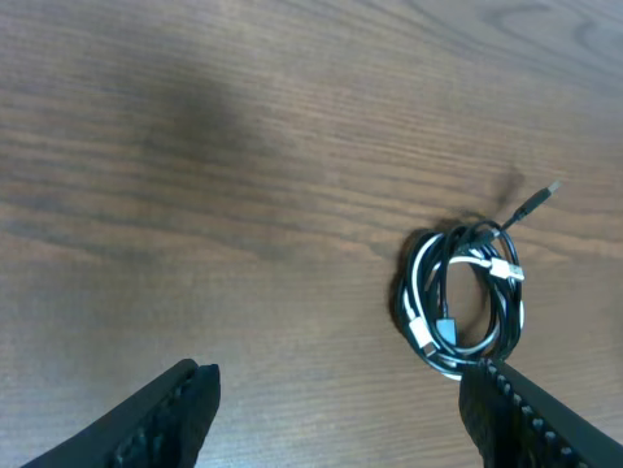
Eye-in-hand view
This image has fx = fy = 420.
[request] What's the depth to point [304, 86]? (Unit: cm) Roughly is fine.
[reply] Roughly 31 centimeters.
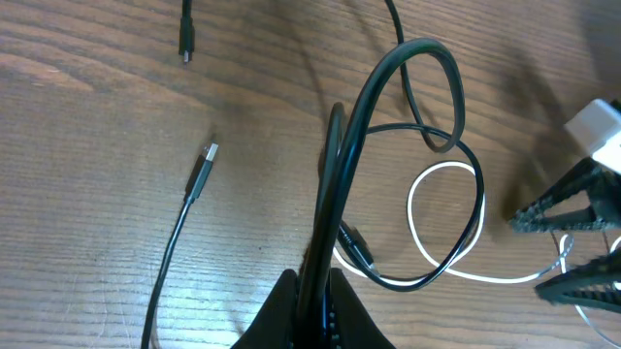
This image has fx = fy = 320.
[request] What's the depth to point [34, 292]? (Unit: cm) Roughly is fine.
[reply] Roughly 20 centimeters.
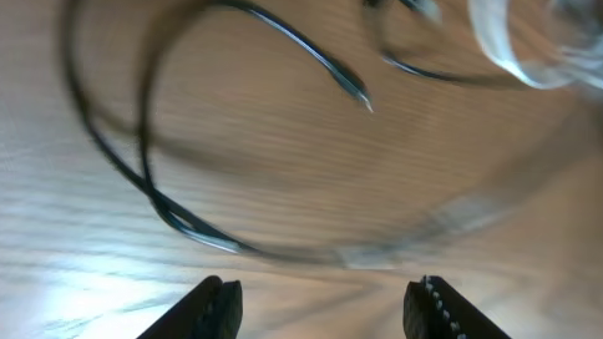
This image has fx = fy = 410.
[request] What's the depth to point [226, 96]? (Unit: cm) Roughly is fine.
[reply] Roughly 21 centimeters.
